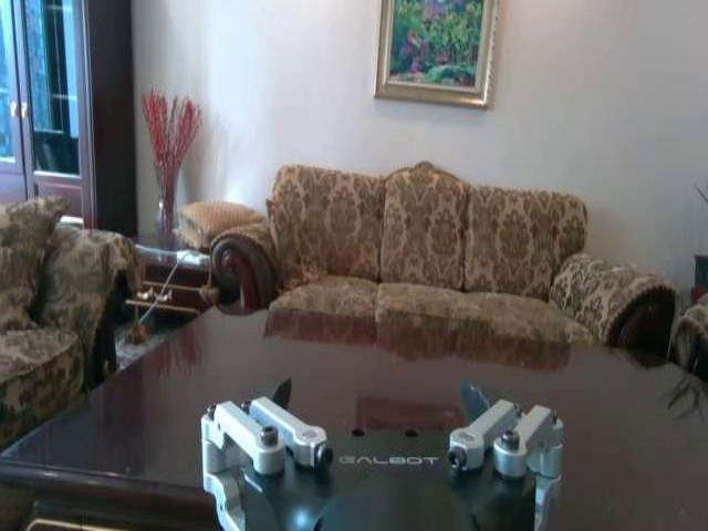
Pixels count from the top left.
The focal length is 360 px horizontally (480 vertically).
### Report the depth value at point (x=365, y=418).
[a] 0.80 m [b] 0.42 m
[a]

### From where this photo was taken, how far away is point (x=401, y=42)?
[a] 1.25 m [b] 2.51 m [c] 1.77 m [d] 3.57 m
[b]

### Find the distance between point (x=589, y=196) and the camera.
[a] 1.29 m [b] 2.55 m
[b]

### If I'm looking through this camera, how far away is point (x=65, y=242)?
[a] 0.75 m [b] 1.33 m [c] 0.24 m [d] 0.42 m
[b]

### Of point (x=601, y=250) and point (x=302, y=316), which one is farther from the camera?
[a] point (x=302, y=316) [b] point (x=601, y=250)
[b]

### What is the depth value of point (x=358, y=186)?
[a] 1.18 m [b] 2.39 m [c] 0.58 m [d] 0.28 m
[b]

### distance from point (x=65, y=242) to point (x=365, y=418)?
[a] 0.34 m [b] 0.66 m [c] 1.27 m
[c]

